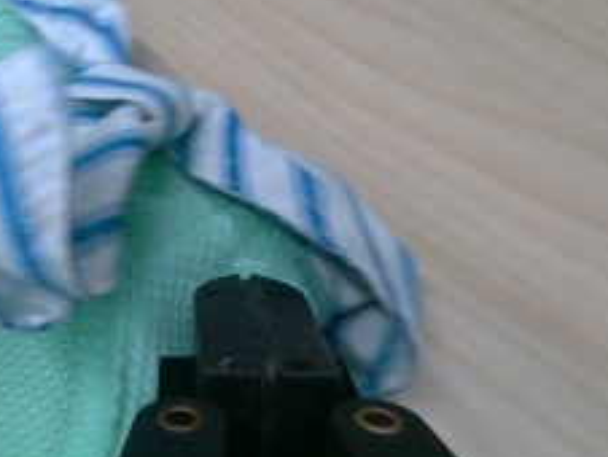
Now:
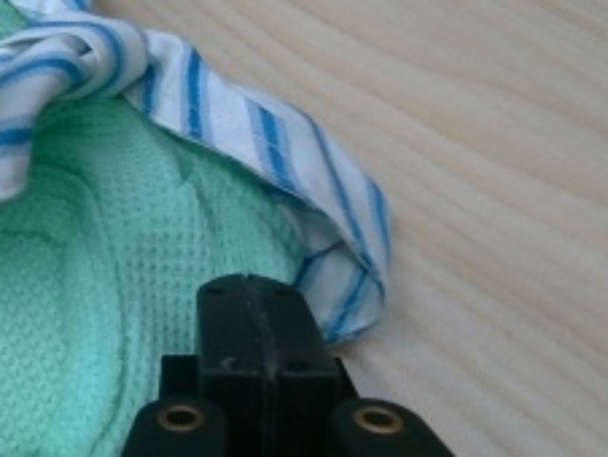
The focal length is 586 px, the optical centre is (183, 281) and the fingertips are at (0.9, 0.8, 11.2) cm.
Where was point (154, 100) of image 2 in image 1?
[192, 154]
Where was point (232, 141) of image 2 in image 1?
[271, 196]
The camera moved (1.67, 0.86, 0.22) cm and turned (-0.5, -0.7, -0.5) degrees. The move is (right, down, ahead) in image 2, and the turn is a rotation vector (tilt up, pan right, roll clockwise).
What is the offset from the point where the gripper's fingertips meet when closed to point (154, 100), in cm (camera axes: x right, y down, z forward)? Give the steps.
Match in image 1: (192, 154)
Lens distortion: small
Corrected for the turn = (192, 154) rotated by (0.5, 0.7, 0.5) degrees = (200, 149)
Shift in y = 149 − 100 = 49 px
Pixels from centre = 149 − 281 = -132 px
Depth = (focal length × move down − pixels from centre × move ahead) / shift = (586 × 0.86 − (-132) × 0.22) / 49 = (503.96 − (-29.04)) / 49 = 533 / 49 = 10.9 cm
Right of the camera = (x − centre x) × depth / focal length = (154 − 183) × 10.9 / 586 = -0.5 cm
Down from the camera = (y − centre y) × depth / focal length = (100 − 281) × 10.9 / 586 = -3.4 cm
Offset = (right, down, depth) − fingertips = (-0.5, -3.4, 10.9) − (0.9, 0.8, 11.2) = (-1.4, -4.2, -0.3) cm
If I closed now, would that point be between the fingertips? no
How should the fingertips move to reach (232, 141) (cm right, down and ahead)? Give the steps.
Match in image 1: (271, 196)
Lens distortion: small
Corrected for the turn = (271, 196) rotated by (0.5, 0.7, 0.5) degrees = (279, 191)
Shift in y = 191 − 141 = 50 px
Pixels from centre = 191 − 281 = -90 px
Depth = (focal length × move down − pixels from centre × move ahead) / shift = (586 × 0.86 − (-90) × 0.22) / 50 = (503.96 − (-19.8)) / 50 = 523.76 / 50 = 10.5 cm
Right of the camera = (x − centre x) × depth / focal length = (232 − 183) × 10.5 / 586 = 0.9 cm
Down from the camera = (y − centre y) × depth / focal length = (141 − 281) × 10.5 / 586 = -2.5 cm
Offset = (right, down, depth) − fingertips = (0.9, -2.5, 10.5) − (0.9, 0.8, 11.2) = (0.0, -3.3, -0.7) cm
If I closed now, would that point be between the fingertips? no
